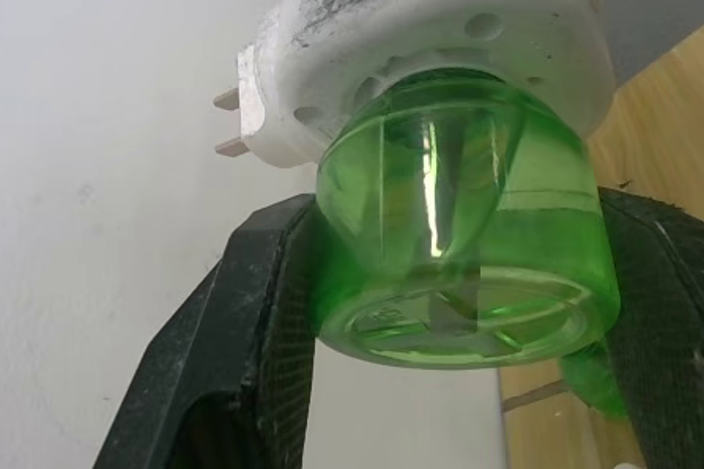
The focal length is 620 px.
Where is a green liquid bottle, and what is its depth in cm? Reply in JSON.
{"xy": [466, 222], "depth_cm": 7.3}
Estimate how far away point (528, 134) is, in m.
0.082
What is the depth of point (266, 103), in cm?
11.0
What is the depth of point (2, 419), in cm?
22.0
